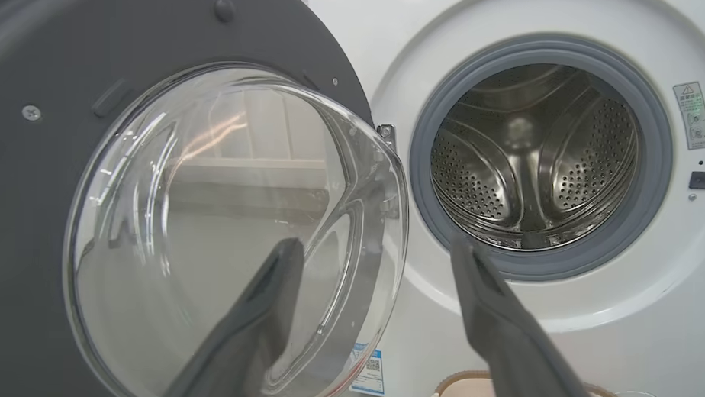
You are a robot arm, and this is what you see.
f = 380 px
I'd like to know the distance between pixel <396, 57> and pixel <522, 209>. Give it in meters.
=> 0.519
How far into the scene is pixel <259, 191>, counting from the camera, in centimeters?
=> 29.1
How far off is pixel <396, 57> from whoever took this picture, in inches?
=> 18.0
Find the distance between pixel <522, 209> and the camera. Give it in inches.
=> 31.9
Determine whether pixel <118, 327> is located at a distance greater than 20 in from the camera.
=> no
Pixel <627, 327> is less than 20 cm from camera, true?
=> no
